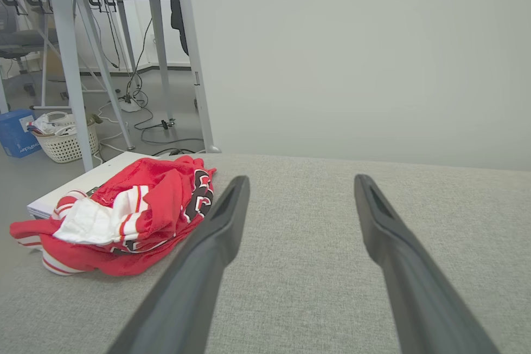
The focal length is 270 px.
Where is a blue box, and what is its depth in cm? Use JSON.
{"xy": [12, 137], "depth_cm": 117.8}
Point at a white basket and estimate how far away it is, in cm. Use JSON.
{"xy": [66, 142], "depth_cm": 114.2}
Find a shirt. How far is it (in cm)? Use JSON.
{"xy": [123, 224], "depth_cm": 22.5}
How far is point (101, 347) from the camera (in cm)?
20.2
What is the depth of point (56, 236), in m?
0.205
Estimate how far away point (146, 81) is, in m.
2.583
